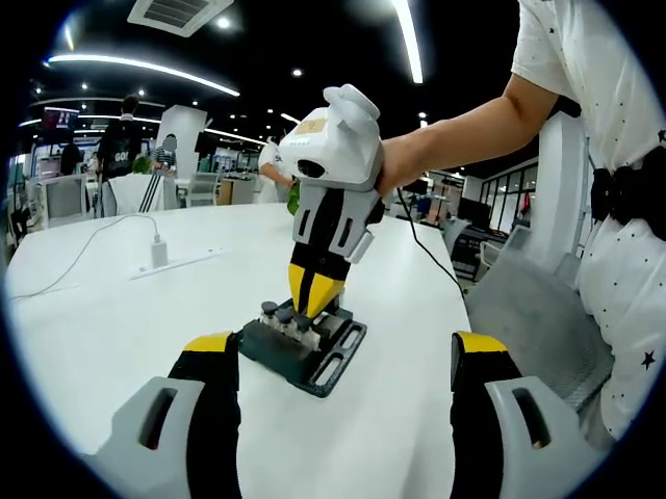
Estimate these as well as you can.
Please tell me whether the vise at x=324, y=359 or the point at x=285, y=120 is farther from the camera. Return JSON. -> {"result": "point at x=285, y=120"}
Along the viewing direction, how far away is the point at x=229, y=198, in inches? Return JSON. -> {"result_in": 193.1}
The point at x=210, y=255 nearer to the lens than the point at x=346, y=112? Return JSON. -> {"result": false}
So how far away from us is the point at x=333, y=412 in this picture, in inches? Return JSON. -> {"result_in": 6.6}
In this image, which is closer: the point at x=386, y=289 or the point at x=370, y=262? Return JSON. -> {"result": "point at x=386, y=289"}
